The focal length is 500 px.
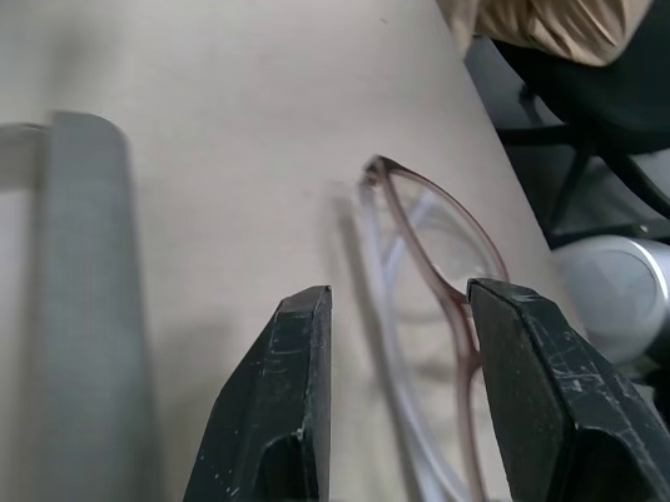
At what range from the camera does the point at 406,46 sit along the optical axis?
0.785 feet

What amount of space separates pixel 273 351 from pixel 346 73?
0.181 metres

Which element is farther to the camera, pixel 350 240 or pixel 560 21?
pixel 560 21

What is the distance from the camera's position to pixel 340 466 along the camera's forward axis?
0.137 meters

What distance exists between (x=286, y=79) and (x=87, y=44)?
0.277 feet

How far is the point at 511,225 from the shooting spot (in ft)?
0.586

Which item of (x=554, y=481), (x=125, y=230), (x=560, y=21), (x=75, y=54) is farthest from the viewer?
(x=560, y=21)

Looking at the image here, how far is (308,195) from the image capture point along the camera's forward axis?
18.5 centimetres

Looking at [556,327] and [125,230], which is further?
[125,230]

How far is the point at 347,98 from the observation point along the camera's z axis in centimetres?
21.6

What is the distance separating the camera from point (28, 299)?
5.51 inches

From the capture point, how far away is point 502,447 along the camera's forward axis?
3.17 inches

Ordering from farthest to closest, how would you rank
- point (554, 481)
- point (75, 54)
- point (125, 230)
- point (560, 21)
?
point (560, 21) > point (75, 54) > point (125, 230) > point (554, 481)

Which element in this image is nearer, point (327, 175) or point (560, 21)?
point (327, 175)

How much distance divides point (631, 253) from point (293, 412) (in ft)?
1.076

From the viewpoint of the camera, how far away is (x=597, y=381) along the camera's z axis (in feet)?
0.214

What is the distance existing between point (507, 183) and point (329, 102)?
0.083m

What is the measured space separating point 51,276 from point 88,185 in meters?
0.033

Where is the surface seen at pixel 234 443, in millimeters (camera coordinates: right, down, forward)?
(-12, 24, 61)

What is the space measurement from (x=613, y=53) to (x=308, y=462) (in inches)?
32.60

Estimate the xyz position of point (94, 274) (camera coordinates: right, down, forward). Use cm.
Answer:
(-6.6, 0.7, 13.7)

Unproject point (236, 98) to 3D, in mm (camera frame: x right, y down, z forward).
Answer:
(-41, -64, 208)

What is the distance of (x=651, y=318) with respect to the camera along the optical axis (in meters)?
0.305
